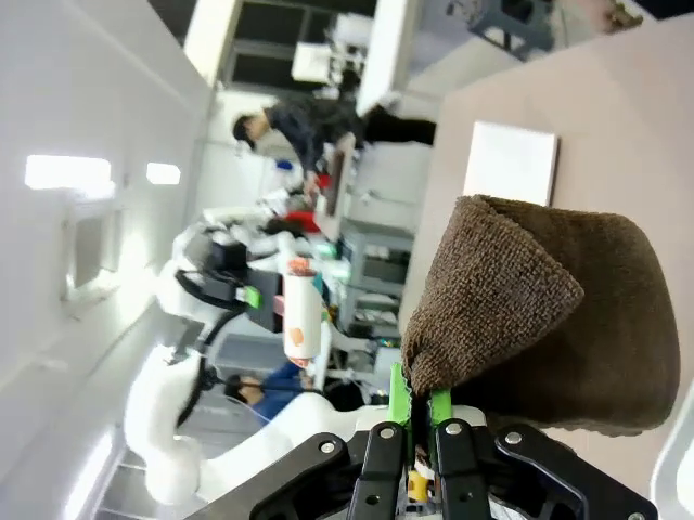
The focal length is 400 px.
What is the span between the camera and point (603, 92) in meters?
0.360

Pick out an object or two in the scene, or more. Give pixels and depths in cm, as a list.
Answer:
- cloth [541,314]: 10.3 cm

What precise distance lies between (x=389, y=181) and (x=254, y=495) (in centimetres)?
383.2

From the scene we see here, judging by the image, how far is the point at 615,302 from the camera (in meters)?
0.115

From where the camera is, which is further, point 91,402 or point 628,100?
point 91,402

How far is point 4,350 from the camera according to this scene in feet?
5.128

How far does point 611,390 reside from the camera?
114 mm

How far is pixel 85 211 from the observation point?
2.435m

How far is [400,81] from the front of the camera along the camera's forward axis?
1447 mm

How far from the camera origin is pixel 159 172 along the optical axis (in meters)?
3.910

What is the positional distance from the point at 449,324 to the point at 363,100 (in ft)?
6.234

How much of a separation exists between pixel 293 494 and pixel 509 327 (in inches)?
2.89

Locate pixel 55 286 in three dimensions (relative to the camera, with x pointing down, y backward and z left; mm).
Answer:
(97, -2140, 1881)

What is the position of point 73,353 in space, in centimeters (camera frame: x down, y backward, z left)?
(60.9, -243.3, 199.1)

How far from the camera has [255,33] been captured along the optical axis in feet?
16.522

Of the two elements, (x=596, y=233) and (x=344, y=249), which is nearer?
(x=596, y=233)

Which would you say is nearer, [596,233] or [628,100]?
[596,233]

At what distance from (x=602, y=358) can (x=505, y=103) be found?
1.927 ft
